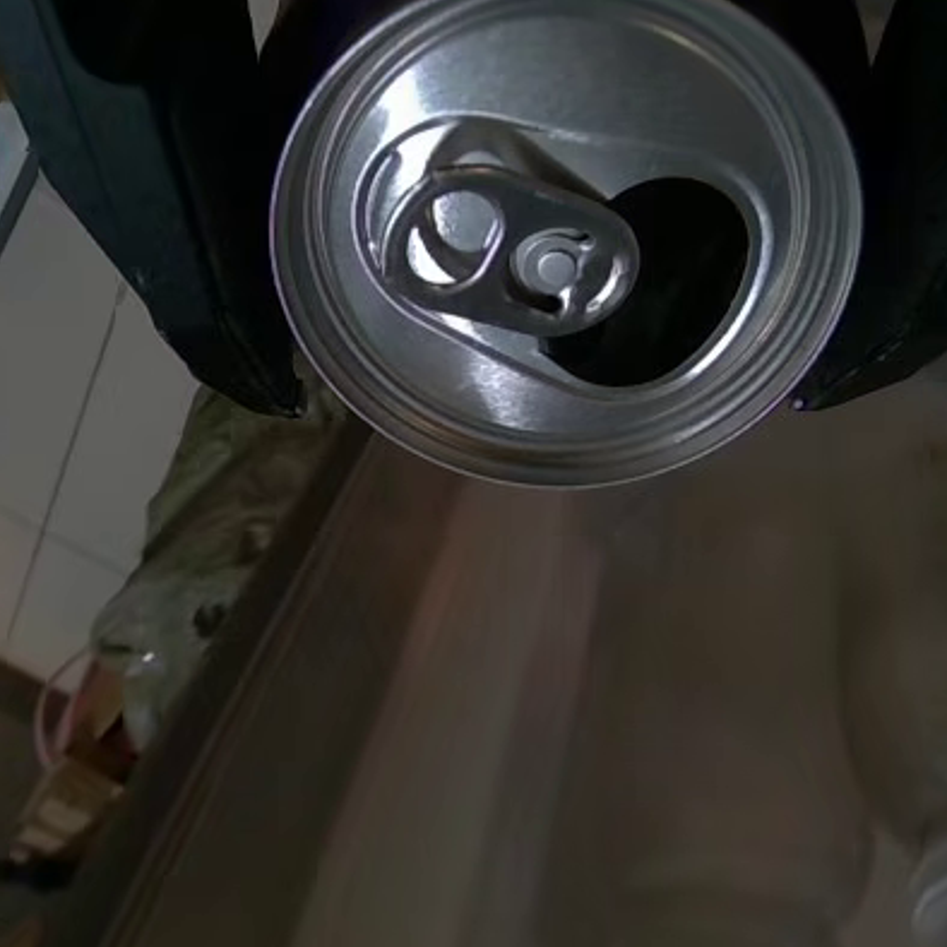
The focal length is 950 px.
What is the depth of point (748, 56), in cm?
7.3
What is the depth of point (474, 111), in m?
0.077
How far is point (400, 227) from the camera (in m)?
0.081
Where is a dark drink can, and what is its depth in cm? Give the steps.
Pixel: (566, 215)
Edges: (275, 203), (859, 203)
Size in pixels = 859 − 275 = 584 px
True size ≈ 4.8 cm
Distance = focal length × true size / size in pixels = 950 × 4.8 / 584 = 7.8 cm
